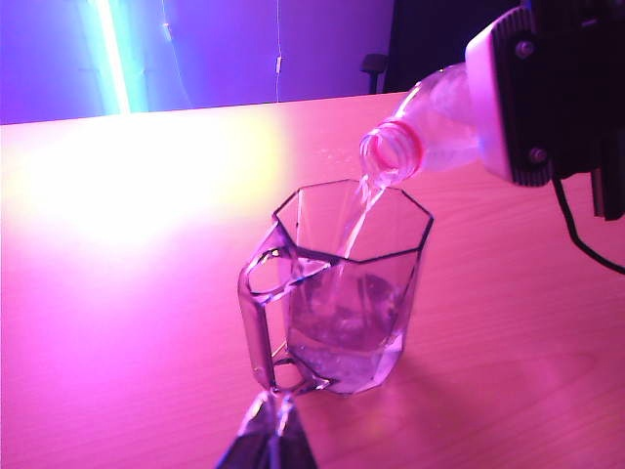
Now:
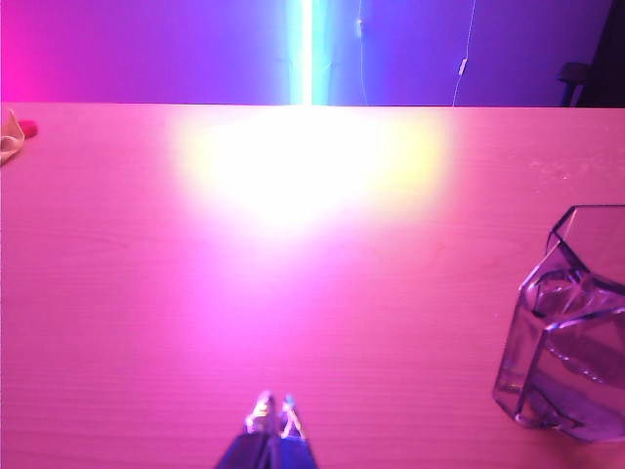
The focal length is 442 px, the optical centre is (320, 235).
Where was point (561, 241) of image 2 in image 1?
[278, 222]
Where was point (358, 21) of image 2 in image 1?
[165, 24]
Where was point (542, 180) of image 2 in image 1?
[328, 165]
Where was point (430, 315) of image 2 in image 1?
[217, 312]
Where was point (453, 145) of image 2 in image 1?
[250, 141]
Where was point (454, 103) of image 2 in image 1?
[277, 98]
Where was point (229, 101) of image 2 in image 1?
[31, 119]
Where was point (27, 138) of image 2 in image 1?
out of view
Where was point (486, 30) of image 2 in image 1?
[294, 28]
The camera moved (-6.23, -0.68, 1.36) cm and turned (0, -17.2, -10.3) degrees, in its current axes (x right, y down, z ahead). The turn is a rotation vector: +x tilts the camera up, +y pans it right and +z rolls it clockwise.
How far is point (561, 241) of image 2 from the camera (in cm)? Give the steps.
Match in image 1: (278, 222)
Lens distortion: small
Without the rotation = (278, 222) rotated by (0, 17.2, 10.3) degrees = (414, 226)
Disparity in x = 414 − 561 = -147 px
Pixels from centre = 414 − 320 = 94 px
Depth = (focal length × move right − pixels from centre × move ahead) ÷ disparity = (442 × (-6.23) − 94 × 1.36) ÷ (-147) = (-2753.66 − 127.84) ÷ (-147) = -2881.5 ÷ (-147) = 19.6 cm
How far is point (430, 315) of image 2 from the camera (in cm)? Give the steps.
Match in image 1: (217, 312)
Lens distortion: small
Without the rotation = (217, 312) rotated by (0, 17.2, 10.3) degrees = (339, 303)
Disparity in x = 339 − 430 = -91 px
Pixels from centre = 339 − 320 = 19 px
Depth = (focal length × move right − pixels from centre × move ahead) ÷ disparity = (442 × (-6.23) − 19 × 1.36) ÷ (-91) = (-2753.66 − 25.84) ÷ (-91) = -2779.5 ÷ (-91) = 30.5 cm
